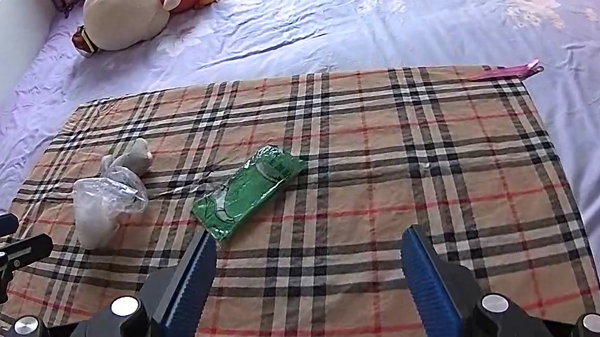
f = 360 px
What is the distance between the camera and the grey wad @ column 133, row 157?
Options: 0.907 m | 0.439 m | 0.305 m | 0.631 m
0.305 m
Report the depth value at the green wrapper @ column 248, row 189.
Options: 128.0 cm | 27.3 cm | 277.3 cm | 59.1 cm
27.3 cm
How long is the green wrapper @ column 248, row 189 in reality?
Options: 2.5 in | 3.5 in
3.5 in
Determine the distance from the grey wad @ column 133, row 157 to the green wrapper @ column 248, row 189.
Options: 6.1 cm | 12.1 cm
12.1 cm
